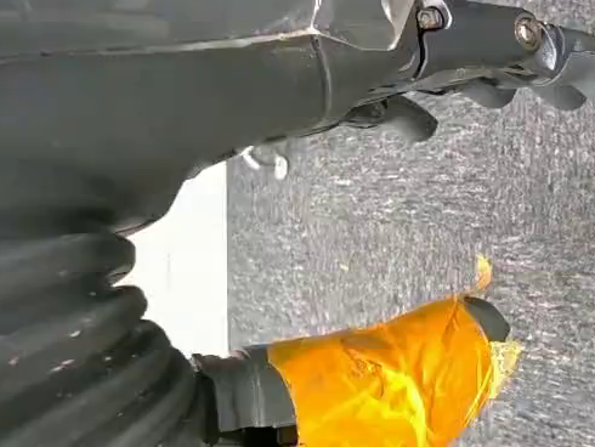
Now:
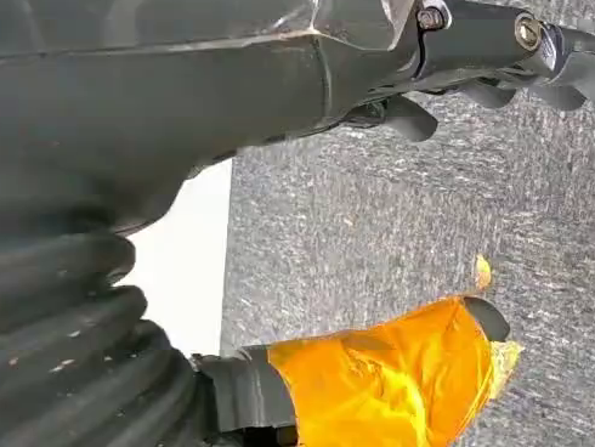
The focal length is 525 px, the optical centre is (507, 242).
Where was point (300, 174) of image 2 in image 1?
[294, 226]
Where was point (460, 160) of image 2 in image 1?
[446, 195]
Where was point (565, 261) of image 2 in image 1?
[556, 279]
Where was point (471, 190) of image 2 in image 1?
[459, 221]
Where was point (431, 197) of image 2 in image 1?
[422, 233]
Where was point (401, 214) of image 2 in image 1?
[394, 253]
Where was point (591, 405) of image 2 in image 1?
out of view
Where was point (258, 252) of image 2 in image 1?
[259, 308]
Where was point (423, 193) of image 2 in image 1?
[413, 231]
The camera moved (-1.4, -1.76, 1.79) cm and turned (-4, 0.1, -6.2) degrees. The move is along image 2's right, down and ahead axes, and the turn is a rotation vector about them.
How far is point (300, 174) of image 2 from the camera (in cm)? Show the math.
In image 1: (294, 226)
Lens distortion: small
With the camera's turn undone = (294, 226) rotated by (4, -0.1, 6.2) degrees = (297, 166)
Shift in y = 166 - 174 = -8 px, too small to triangulate
Estimated depth ≈ 105.3 cm
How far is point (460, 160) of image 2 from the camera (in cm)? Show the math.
In image 1: (446, 195)
Lens distortion: small
With the camera's turn undone = (446, 195) rotated by (4, -0.1, 6.2) degrees = (452, 151)
Shift in y = 151 - 160 = -9 px, too small to triangulate
Estimated depth ≈ 79.7 cm
